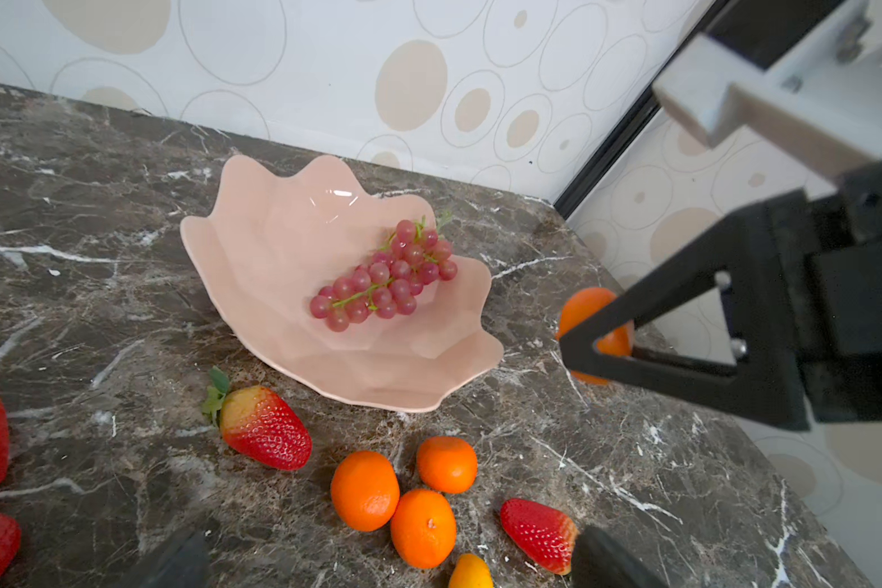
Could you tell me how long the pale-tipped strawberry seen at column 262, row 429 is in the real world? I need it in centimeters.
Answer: I'd say 7.0 centimetres.
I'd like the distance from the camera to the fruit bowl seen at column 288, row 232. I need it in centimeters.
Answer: That's 34.1 centimetres.
